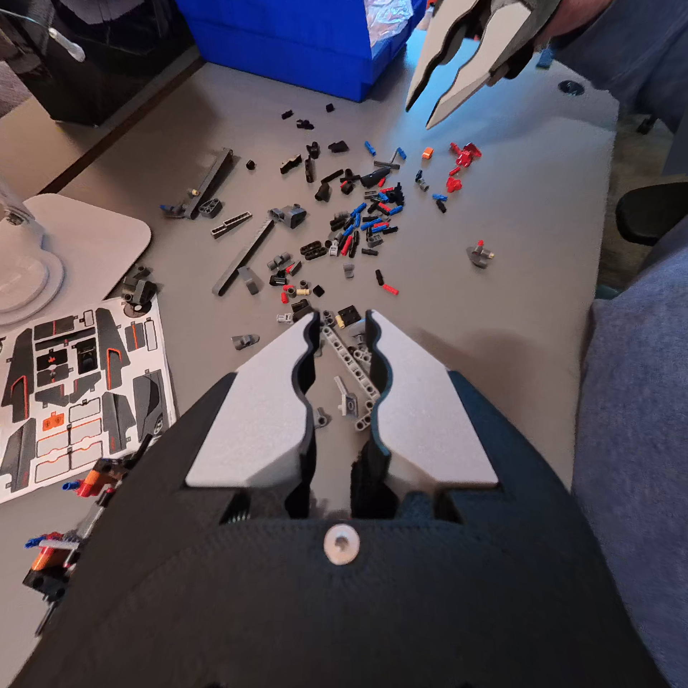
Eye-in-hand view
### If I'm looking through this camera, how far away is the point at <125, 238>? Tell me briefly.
Approximately 30.3 cm.

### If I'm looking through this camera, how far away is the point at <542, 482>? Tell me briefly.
Approximately 6.2 cm.

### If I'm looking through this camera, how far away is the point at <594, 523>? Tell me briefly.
Approximately 18.9 cm.

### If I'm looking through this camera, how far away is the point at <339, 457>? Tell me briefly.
Approximately 22.1 cm.

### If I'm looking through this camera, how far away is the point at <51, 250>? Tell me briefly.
Approximately 29.6 cm.

